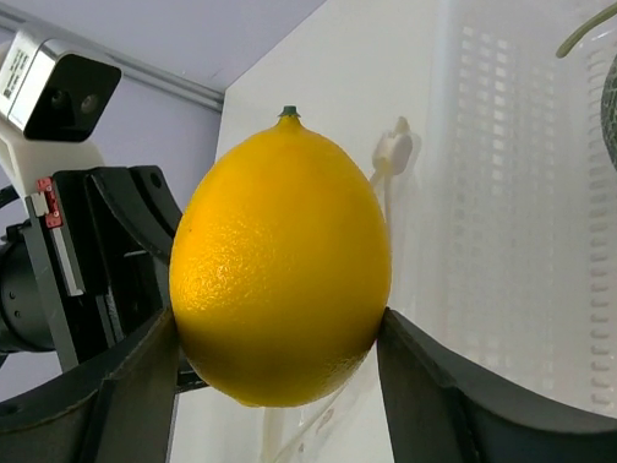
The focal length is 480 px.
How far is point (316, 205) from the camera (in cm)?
12.2
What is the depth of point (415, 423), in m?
0.106
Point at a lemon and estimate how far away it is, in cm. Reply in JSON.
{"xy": [278, 277], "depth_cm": 12.1}
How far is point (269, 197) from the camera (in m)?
0.122
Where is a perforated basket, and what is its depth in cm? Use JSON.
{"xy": [545, 276], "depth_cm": 31.7}
